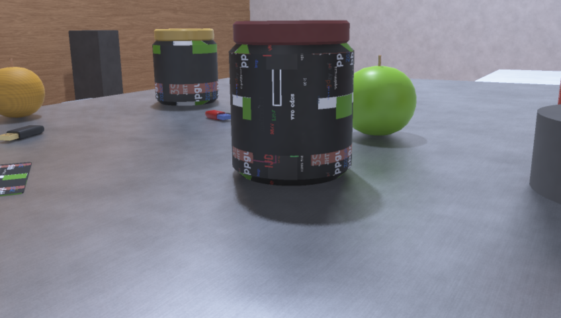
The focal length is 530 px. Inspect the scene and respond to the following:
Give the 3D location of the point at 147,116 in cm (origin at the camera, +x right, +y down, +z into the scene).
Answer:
(-15.6, -5.0, 63.1)

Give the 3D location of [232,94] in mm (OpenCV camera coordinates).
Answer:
(-32, -43, 360)

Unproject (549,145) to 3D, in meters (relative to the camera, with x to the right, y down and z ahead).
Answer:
(0.161, -0.008, 0.320)

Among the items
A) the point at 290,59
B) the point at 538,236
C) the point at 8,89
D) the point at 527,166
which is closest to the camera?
the point at 538,236

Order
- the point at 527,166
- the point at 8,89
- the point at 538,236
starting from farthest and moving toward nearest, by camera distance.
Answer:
the point at 8,89
the point at 527,166
the point at 538,236

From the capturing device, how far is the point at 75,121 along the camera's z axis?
0.600 meters

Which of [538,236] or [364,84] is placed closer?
[538,236]

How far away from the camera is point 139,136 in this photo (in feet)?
1.700

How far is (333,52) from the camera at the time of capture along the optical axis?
33.6 cm

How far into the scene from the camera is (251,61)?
1.105 ft

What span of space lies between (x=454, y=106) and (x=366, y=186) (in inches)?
14.80

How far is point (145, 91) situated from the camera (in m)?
0.864

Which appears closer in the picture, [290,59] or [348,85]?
[290,59]

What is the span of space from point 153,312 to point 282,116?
0.168 meters

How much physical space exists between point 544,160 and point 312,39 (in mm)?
160

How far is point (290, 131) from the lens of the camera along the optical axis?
33.9cm

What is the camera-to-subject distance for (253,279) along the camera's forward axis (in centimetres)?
22.5

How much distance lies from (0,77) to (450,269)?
55.0 centimetres

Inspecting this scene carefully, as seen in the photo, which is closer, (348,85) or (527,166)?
(348,85)

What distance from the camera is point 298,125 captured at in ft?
1.110

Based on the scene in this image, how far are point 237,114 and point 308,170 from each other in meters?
0.061

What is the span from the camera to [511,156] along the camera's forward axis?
1.405ft

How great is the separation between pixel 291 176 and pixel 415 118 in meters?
0.295
